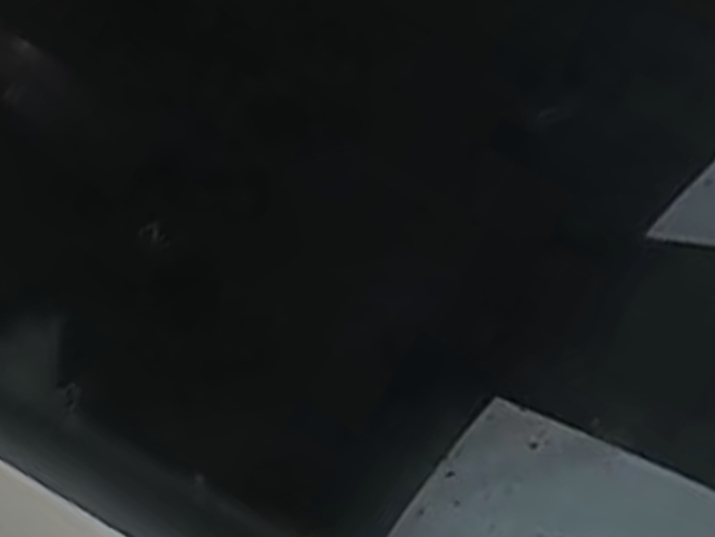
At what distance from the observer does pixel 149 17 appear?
4.888 feet

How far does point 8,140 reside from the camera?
1350 millimetres

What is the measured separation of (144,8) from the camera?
57.96 inches

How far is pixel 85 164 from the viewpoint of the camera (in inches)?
58.76
